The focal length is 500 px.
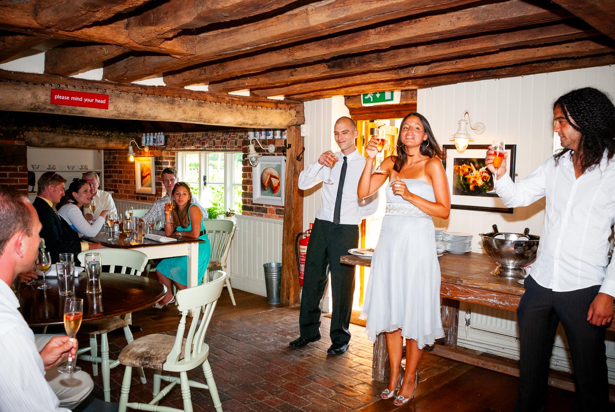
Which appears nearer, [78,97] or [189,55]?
[189,55]

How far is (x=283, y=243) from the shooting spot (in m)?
5.90

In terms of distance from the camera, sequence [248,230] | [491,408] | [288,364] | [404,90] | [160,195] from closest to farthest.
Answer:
[491,408]
[288,364]
[404,90]
[248,230]
[160,195]

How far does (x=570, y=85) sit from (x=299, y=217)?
10.2ft

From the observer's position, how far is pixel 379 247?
3.19m

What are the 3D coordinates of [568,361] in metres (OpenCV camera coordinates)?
(2.02, 1.20, 3.85)

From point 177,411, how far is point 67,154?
7678 millimetres

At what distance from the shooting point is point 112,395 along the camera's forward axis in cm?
337

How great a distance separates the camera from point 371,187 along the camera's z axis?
3.42m

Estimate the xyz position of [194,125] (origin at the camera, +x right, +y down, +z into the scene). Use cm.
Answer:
(-167, -119, 733)

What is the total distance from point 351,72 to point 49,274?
2666 millimetres

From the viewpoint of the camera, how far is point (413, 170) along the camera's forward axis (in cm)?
320

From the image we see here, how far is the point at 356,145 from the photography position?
5.64 metres

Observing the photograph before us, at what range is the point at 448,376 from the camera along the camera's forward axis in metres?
3.79

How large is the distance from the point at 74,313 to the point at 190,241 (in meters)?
2.98

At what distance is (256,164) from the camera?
631 cm

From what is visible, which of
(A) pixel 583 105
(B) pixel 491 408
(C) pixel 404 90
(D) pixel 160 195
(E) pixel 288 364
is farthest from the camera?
(D) pixel 160 195

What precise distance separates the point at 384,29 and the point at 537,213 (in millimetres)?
2009

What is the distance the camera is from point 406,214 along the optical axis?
3.10 metres

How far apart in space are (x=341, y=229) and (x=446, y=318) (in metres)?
1.19

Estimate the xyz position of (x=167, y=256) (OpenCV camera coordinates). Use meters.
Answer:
(-1.38, 0.49, 4.86)

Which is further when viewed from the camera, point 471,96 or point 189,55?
point 471,96

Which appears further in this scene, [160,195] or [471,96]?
[160,195]
